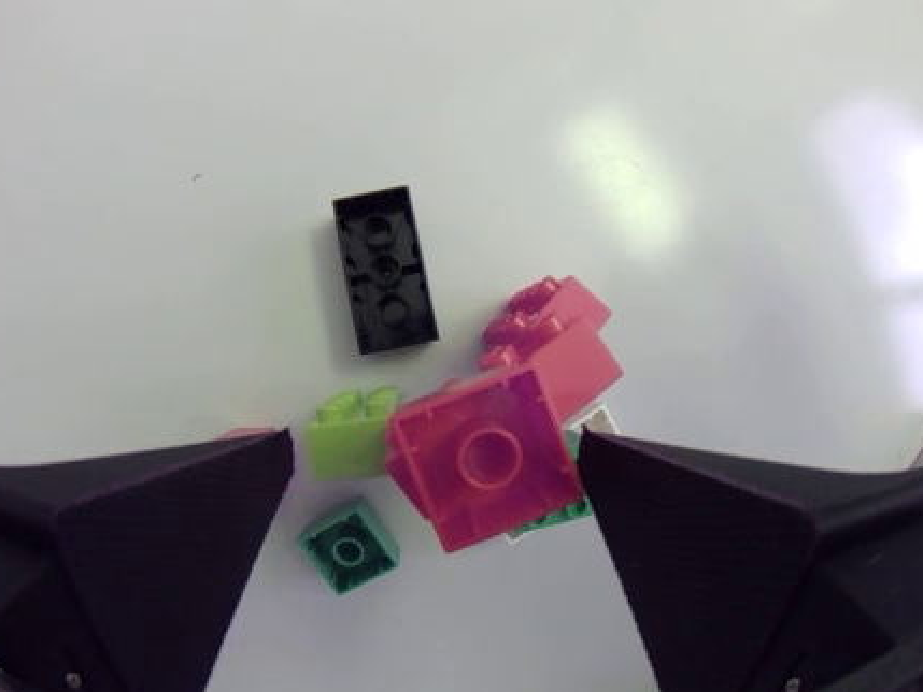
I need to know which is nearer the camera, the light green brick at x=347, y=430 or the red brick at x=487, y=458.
The red brick.

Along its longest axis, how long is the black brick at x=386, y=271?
About 6.3 cm.

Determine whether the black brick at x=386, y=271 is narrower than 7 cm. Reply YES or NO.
YES.

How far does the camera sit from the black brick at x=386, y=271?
About 19.4 cm.

